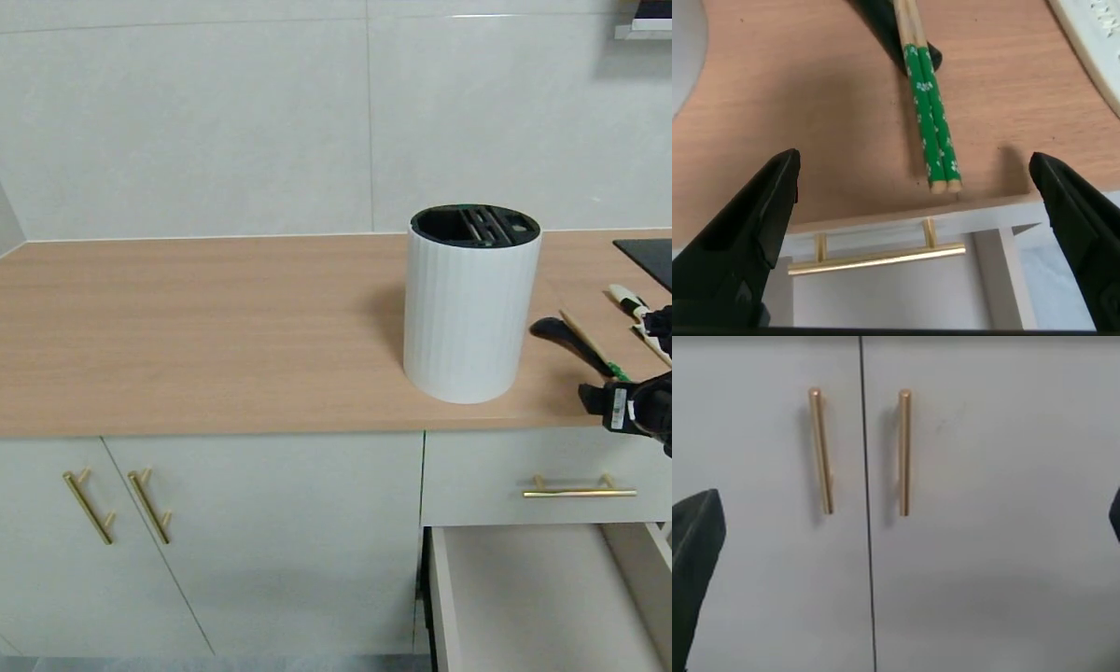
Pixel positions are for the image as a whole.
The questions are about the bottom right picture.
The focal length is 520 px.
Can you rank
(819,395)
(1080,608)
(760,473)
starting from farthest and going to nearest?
1. (1080,608)
2. (760,473)
3. (819,395)

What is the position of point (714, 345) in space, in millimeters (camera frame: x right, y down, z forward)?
(-143, -125, 414)

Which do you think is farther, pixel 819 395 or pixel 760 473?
pixel 760 473

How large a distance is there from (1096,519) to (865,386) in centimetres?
28.0

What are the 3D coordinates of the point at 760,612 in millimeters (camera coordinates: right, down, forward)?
(-174, 139, 662)

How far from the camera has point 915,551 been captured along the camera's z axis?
0.58m

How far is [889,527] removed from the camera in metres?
0.56

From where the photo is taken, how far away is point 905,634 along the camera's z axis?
0.70 meters

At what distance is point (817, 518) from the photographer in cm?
54.6

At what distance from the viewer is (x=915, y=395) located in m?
0.45

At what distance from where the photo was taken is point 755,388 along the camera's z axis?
441 mm

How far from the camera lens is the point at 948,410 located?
457 millimetres

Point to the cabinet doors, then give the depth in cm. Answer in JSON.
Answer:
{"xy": [859, 489], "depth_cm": 52.0}

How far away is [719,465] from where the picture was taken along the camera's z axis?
1.635 ft

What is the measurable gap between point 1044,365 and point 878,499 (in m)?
0.20

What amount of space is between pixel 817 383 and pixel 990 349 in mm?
141

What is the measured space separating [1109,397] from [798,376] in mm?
260

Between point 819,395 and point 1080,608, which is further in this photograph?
point 1080,608
